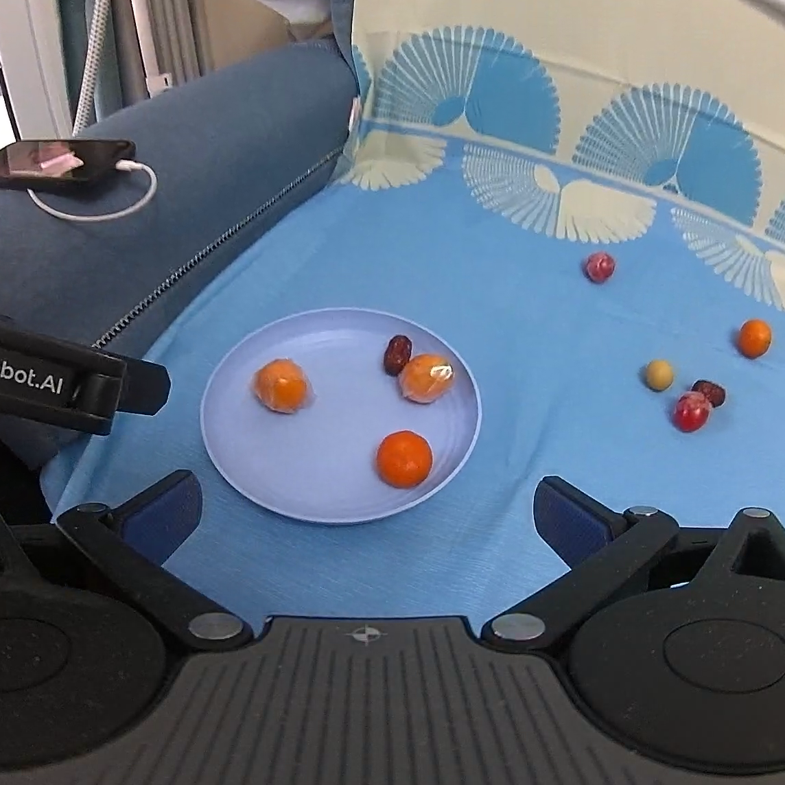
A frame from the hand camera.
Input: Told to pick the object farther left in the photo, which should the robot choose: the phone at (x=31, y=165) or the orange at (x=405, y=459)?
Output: the phone
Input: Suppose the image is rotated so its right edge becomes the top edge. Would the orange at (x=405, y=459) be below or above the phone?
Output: above
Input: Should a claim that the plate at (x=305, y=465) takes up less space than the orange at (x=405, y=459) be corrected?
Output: yes
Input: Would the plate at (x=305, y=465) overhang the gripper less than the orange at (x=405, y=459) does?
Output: no
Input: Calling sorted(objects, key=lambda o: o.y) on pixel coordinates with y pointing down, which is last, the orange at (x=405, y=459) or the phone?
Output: the orange
